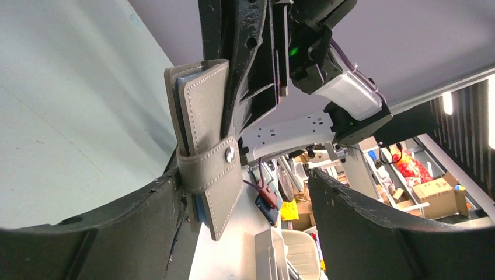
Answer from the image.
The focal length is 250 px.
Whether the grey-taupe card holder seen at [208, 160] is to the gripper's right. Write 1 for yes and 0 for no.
0
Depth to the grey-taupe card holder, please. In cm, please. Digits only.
13.7
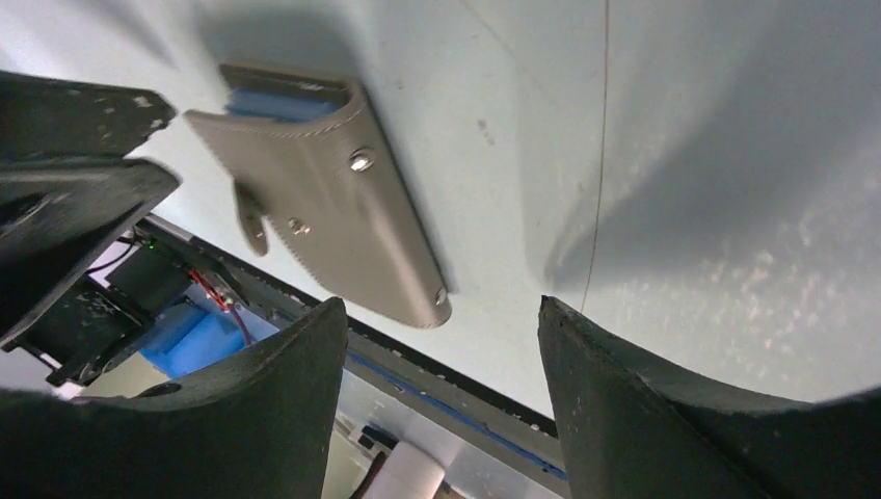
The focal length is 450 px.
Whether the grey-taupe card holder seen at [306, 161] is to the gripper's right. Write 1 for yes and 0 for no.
0
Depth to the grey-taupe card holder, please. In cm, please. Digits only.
13.3
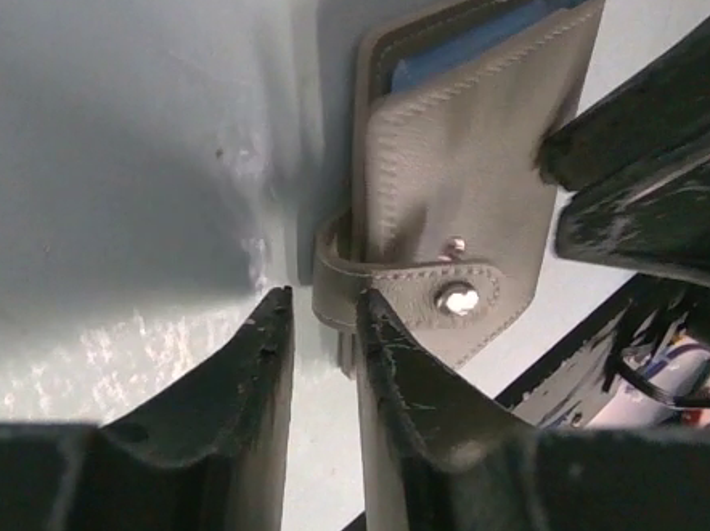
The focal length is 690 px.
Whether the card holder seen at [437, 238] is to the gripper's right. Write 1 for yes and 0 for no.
1
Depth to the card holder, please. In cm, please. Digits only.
16.3
